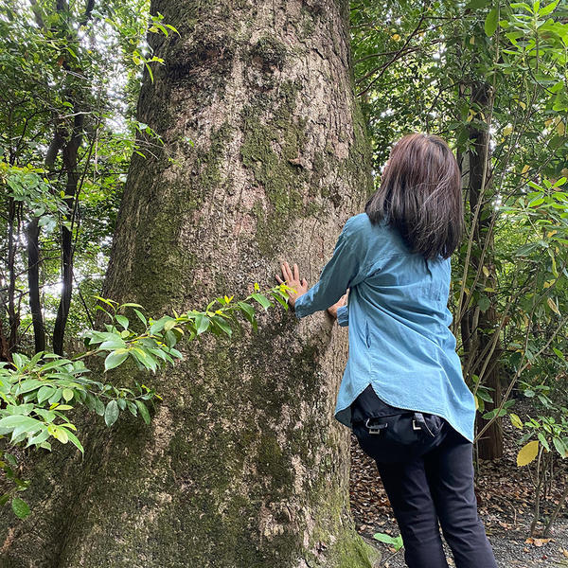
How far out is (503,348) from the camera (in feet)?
11.7

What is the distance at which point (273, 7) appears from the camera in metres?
2.25

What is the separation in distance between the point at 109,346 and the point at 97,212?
16.1 ft

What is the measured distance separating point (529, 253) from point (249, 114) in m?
1.61

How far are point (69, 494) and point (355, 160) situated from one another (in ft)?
6.35

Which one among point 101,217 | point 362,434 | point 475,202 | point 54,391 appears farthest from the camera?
point 101,217

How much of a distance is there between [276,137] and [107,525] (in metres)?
1.67

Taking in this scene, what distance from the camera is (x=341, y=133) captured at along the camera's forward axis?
2.26 m

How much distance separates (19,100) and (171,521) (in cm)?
322

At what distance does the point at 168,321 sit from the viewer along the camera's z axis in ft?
3.99

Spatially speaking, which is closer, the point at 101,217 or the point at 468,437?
the point at 468,437

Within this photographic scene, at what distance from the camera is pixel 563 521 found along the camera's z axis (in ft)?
13.0

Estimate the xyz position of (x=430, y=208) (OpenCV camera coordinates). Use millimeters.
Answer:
(498, -256, 1527)

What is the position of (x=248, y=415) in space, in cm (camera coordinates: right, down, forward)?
(-13, 50, 170)

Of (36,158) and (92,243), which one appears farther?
(92,243)

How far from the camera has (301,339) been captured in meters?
1.88

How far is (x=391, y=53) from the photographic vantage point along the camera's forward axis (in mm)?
4055

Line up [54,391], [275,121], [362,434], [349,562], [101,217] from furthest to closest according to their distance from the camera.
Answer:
1. [101,217]
2. [275,121]
3. [349,562]
4. [362,434]
5. [54,391]

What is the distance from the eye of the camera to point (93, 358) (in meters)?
1.89

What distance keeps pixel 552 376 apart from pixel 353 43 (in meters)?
4.41

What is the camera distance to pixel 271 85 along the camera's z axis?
2.11 m

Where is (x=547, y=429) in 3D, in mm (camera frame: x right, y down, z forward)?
(1515, 835, 2578)

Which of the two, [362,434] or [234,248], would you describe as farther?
[234,248]
